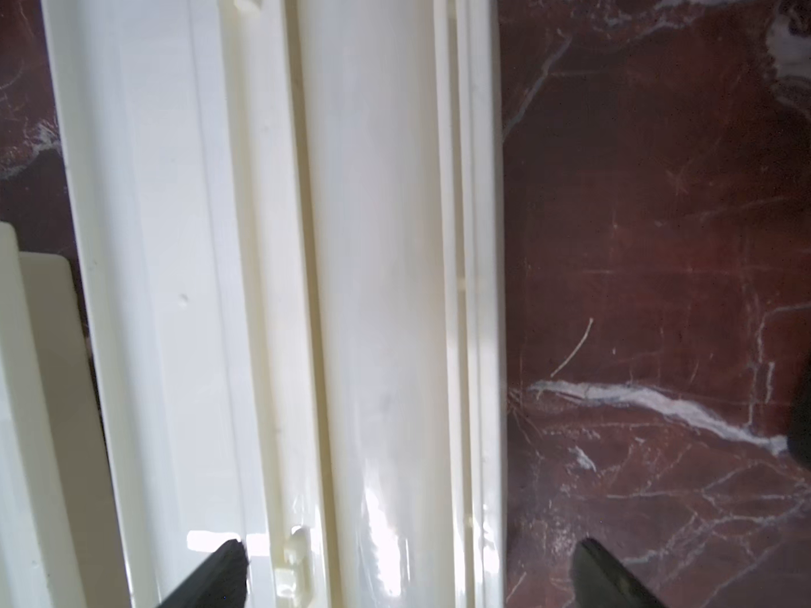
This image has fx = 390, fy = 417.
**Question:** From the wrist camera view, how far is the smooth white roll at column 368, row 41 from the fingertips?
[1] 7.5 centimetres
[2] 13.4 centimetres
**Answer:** 2

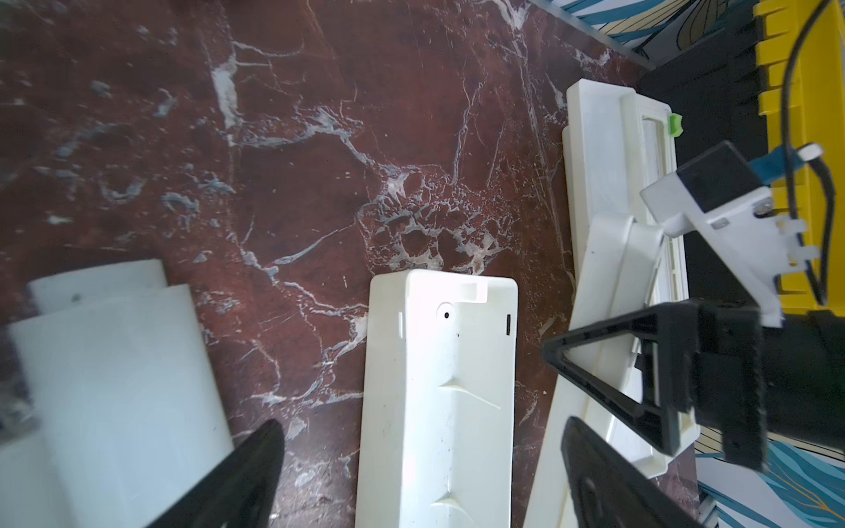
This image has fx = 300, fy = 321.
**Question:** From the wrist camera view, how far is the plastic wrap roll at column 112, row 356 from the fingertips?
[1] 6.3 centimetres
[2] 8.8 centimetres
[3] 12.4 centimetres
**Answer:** 3

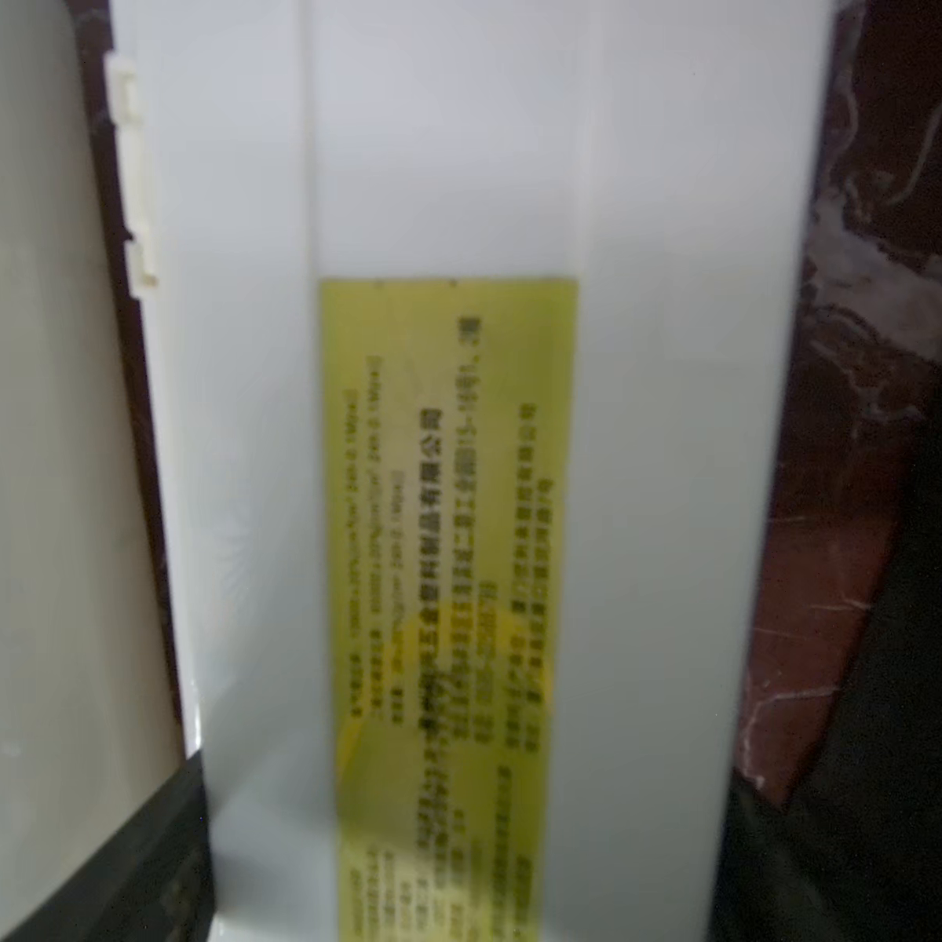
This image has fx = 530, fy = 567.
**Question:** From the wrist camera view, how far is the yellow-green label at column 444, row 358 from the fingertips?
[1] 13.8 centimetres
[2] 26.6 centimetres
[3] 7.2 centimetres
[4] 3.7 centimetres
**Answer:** 3

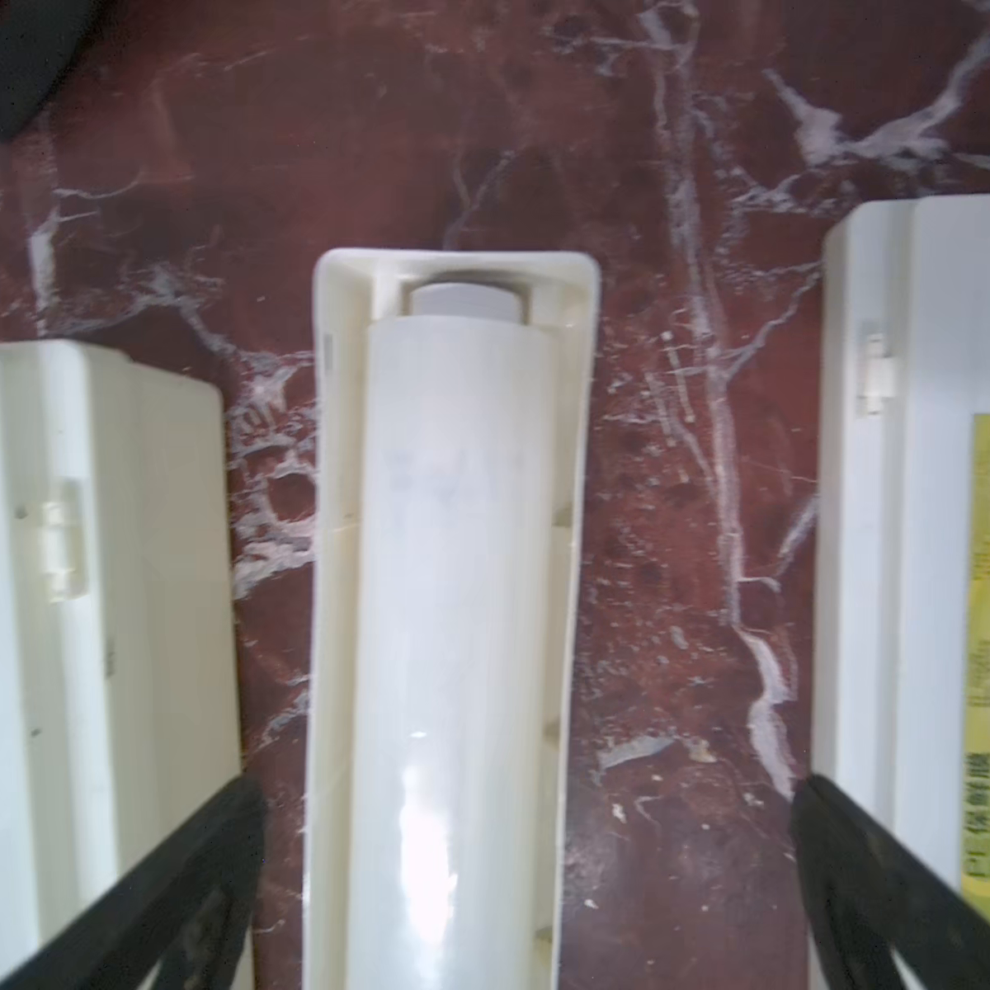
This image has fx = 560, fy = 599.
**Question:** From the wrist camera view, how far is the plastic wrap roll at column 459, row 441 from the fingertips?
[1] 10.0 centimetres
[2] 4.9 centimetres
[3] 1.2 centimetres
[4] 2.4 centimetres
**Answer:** 1

